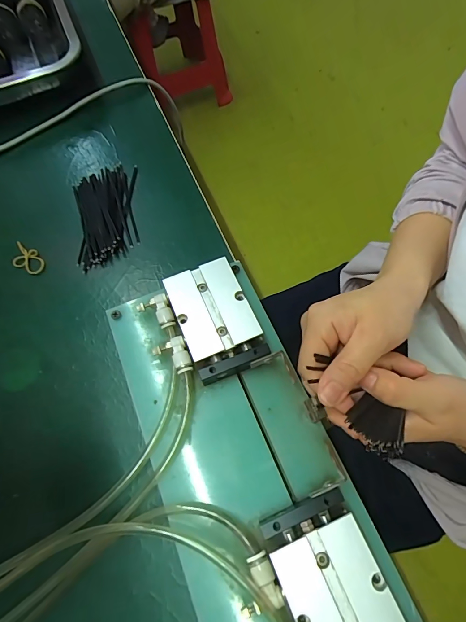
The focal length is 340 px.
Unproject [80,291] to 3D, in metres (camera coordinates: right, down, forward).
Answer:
(-0.137, -0.018, 0.310)

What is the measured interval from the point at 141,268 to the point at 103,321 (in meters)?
0.058

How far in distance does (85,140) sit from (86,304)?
0.636ft

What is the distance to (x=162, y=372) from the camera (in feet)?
0.860

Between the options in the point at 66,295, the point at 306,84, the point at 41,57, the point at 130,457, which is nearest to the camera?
the point at 130,457

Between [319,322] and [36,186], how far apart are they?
313 millimetres

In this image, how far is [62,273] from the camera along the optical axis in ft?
1.040

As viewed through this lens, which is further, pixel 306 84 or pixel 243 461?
pixel 306 84

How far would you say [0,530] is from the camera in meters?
0.240

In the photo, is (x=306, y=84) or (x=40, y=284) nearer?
(x=40, y=284)

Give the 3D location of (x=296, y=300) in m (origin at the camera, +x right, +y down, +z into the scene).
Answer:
(0.101, -0.017, 0.547)

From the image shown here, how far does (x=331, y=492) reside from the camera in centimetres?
21.2

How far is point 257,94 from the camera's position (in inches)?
60.40

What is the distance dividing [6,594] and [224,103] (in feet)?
5.235

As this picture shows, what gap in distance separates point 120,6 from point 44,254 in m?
1.054

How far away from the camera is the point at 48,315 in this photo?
0.304 m

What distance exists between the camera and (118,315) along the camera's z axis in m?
0.280

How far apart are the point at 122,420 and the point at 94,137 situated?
0.302m

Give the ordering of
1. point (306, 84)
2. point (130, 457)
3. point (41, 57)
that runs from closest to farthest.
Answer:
1. point (130, 457)
2. point (41, 57)
3. point (306, 84)

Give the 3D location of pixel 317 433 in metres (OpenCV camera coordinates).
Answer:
(0.059, 0.086, 0.242)

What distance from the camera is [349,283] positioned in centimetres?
44.7

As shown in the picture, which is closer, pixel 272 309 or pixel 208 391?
pixel 208 391

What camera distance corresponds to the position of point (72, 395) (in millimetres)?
275
